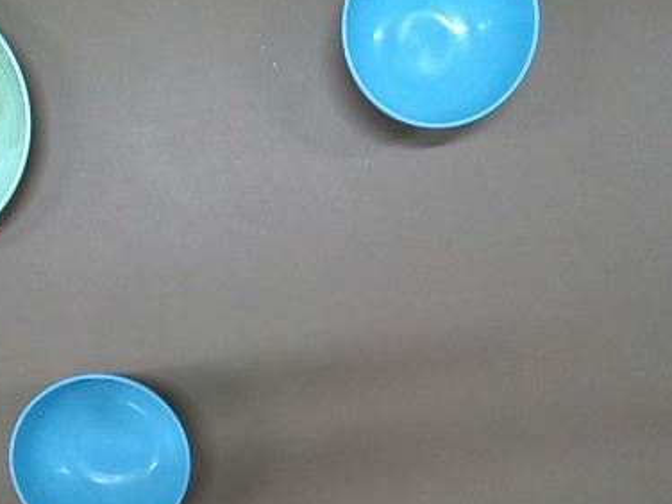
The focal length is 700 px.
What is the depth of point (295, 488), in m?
0.575
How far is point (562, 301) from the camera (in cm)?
54.9
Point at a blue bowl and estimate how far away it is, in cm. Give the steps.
Pixel: (442, 8)
Endpoints: (342, 24), (538, 24)
Span in the image = 538 - 342 = 196 px
Physical span: about 13.3 cm
Distance = focal length * physical span / span in the image = 700 * 13.3 / 196 = 47.5 cm
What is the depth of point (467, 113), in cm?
48.9
